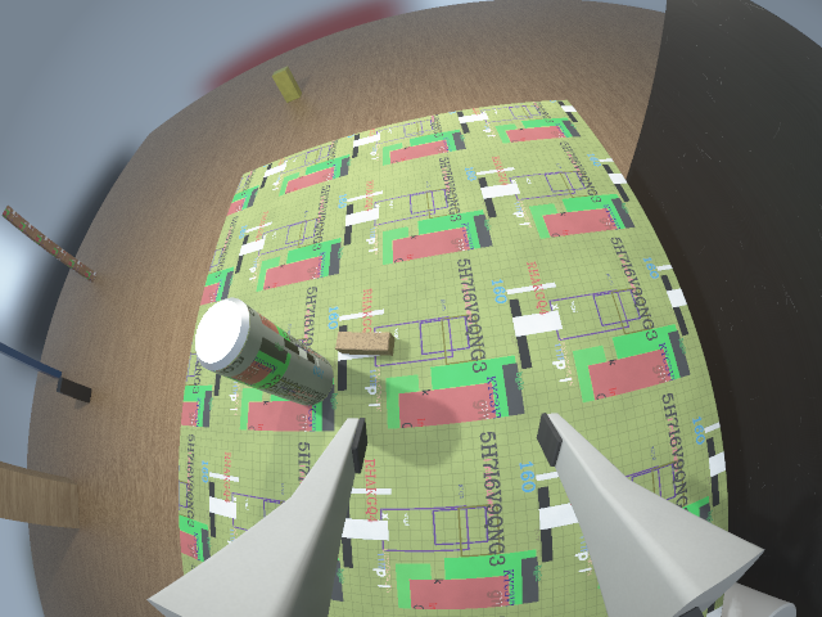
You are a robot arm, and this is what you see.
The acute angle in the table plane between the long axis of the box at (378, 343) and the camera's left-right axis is 5°.
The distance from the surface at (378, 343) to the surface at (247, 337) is 126 mm.
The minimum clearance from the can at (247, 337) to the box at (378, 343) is 15 mm.
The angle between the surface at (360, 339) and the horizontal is 1°.
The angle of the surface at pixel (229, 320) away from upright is 90°.
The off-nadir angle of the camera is 29°.
